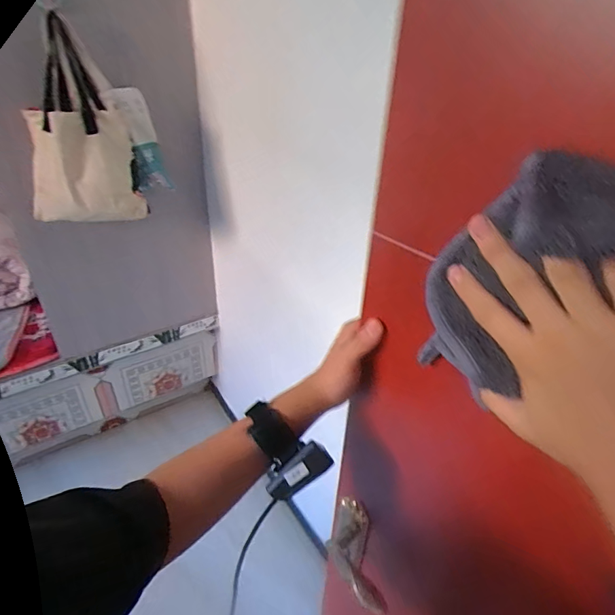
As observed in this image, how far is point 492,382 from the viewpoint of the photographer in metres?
0.287

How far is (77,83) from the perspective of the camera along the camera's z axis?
3.031ft

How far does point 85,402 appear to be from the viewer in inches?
60.48

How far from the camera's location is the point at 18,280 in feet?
4.650

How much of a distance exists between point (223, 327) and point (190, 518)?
4.522ft

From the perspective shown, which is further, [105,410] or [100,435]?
[100,435]

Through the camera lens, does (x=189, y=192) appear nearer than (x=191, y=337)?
Yes

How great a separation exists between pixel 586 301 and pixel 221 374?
1.700 m

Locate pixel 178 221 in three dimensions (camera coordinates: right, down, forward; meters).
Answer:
(-0.391, -0.261, 1.304)

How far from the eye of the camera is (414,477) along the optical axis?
624 millimetres

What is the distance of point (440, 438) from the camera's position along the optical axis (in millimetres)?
621

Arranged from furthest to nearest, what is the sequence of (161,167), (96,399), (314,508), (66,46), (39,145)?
(96,399), (314,508), (161,167), (39,145), (66,46)

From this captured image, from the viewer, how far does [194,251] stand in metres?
1.396

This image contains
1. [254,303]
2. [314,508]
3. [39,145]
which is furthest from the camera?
[254,303]

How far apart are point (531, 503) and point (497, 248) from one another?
472 mm

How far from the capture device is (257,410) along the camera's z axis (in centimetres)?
44.9

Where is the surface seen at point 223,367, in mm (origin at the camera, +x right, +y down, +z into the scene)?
(-358, 257, 1829)

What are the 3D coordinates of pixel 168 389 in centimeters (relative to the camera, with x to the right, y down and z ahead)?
(-55.5, 32.9, 172.1)

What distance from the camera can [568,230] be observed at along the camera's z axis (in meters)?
0.208

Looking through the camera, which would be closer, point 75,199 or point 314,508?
point 75,199

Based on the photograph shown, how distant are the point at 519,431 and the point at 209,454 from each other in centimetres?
29.7

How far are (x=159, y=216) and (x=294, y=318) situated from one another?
28.43 inches

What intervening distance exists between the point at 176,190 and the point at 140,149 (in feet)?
0.544
